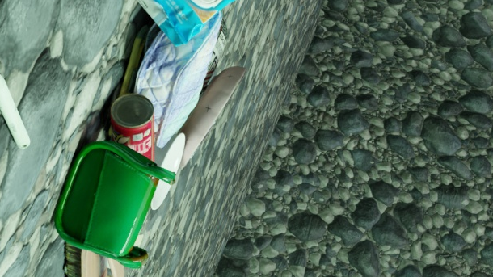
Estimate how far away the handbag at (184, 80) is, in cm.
95.8
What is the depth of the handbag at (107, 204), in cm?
86.0
